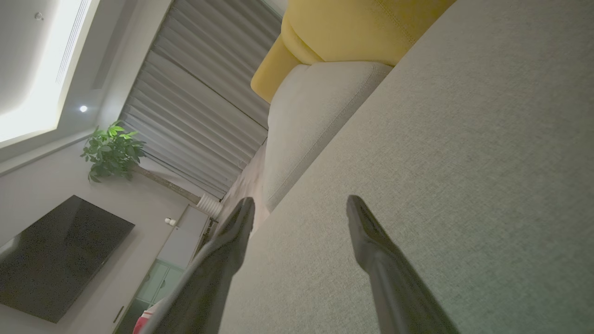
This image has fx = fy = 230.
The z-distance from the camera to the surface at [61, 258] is 1.98 metres.
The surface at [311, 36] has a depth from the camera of 1.13 metres.
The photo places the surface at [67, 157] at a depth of 2.87 metres.
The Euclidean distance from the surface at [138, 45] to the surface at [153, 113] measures 0.96 metres.
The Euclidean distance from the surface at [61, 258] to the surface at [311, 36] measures 2.76 metres.
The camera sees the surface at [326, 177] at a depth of 0.36 metres.
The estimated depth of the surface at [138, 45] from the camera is 3.11 metres.
